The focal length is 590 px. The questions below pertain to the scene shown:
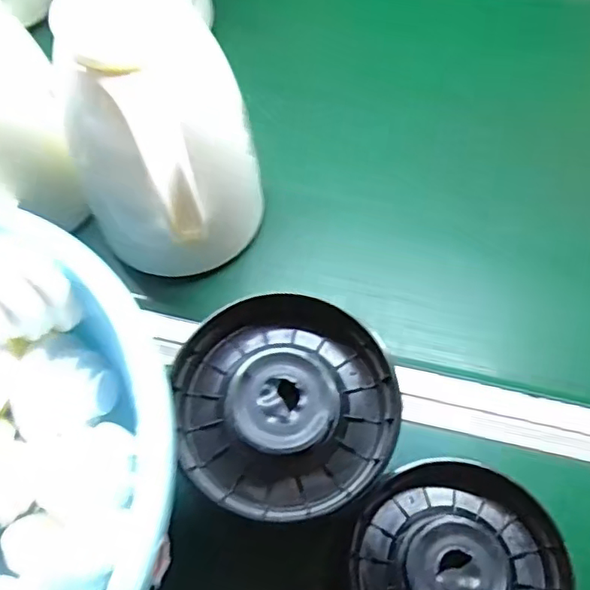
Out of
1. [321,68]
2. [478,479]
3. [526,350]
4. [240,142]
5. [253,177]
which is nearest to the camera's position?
[478,479]

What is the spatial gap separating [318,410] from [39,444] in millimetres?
203

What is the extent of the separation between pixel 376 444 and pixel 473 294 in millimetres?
585

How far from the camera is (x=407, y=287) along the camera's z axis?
0.901 metres

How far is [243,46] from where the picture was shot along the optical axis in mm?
710

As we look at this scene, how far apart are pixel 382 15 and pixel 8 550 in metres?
0.715

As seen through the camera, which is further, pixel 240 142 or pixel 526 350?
pixel 526 350

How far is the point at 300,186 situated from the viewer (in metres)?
0.790

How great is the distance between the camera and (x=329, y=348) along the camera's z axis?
1.319ft

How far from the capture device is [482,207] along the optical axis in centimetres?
88.1

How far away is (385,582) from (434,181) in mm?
611

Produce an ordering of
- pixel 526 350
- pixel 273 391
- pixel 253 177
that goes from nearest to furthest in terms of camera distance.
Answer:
pixel 273 391 → pixel 253 177 → pixel 526 350

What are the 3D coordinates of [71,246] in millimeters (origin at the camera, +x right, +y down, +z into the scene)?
(-142, -30, 377)

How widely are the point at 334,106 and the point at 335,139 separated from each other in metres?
0.042

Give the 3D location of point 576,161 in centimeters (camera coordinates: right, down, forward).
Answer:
(39.6, -18.7, 84.7)

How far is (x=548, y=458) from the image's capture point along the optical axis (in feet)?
1.504

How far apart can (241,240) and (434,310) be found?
0.459 metres

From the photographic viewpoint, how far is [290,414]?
1.173 ft

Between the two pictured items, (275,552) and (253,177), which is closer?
(275,552)

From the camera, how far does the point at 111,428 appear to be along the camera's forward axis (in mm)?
419

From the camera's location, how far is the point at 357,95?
2.642ft

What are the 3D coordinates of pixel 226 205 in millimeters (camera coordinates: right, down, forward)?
(-55, -72, 484)

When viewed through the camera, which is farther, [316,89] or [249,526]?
[316,89]
